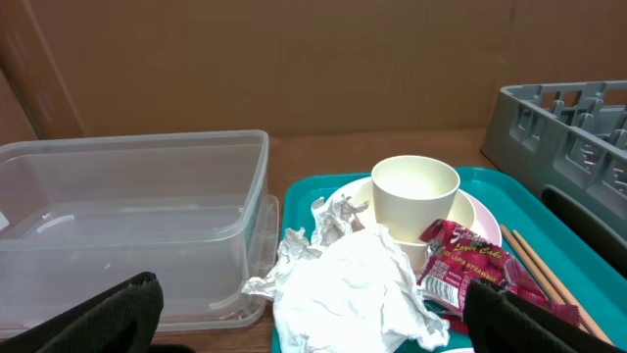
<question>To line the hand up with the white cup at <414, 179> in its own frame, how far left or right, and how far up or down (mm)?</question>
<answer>right 96 / down 64</answer>
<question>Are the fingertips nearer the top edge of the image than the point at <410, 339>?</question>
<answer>Yes</answer>
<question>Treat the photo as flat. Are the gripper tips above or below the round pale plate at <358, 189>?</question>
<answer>Below</answer>
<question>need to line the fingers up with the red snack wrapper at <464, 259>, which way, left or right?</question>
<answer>right</answer>
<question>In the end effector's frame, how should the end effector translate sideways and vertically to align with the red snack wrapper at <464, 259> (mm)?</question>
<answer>right 123 / down 102</answer>
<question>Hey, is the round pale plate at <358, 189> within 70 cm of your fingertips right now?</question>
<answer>Yes</answer>
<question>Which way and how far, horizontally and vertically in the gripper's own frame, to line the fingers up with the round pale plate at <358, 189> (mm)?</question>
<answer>right 55 / down 119</answer>
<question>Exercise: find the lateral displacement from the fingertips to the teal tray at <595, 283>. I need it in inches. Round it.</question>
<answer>right 10</answer>
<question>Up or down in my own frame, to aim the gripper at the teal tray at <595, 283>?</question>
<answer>down</answer>
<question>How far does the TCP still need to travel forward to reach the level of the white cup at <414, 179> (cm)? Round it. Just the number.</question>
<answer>20</answer>
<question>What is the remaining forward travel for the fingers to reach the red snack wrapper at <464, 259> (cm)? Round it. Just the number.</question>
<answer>13</answer>
